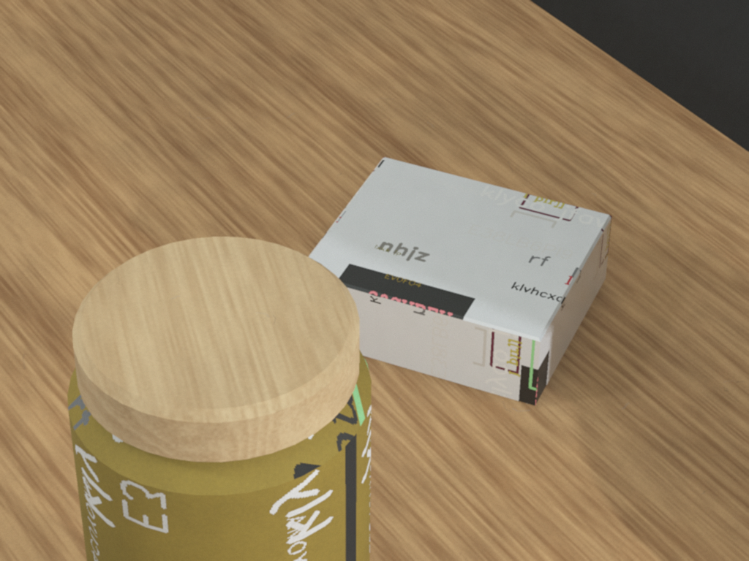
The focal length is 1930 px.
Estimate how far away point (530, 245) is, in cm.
63.6
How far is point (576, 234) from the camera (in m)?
0.64
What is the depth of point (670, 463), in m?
0.60
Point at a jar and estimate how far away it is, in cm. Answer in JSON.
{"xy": [221, 408], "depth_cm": 39.0}
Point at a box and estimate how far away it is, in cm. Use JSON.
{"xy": [466, 276], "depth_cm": 62.3}
